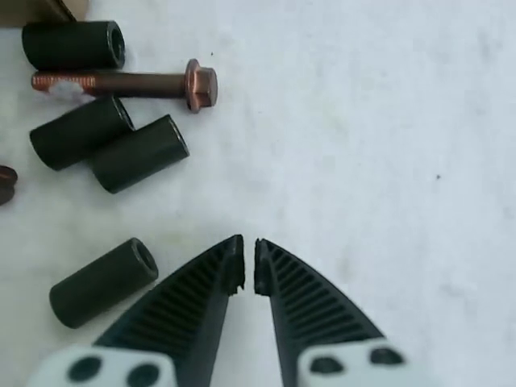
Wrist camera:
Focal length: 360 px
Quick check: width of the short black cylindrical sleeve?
0.7 inches.

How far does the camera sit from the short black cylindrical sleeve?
5.2 inches.

